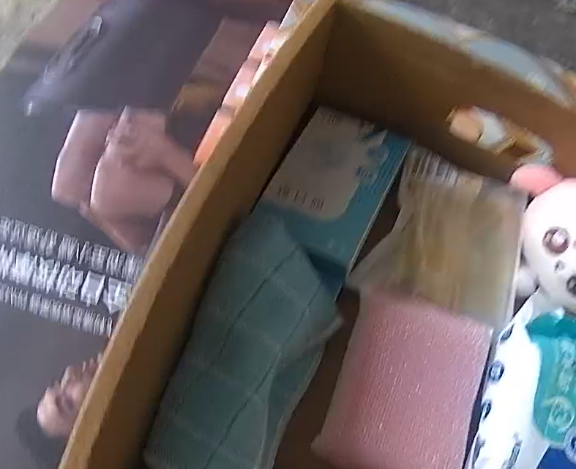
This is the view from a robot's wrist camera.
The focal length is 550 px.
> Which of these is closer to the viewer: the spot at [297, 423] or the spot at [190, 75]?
spot at [297, 423]
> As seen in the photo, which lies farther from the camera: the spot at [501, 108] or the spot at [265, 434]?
spot at [501, 108]
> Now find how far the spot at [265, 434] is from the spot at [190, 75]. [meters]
0.34
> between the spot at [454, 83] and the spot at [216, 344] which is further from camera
spot at [454, 83]
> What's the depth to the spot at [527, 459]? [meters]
0.26
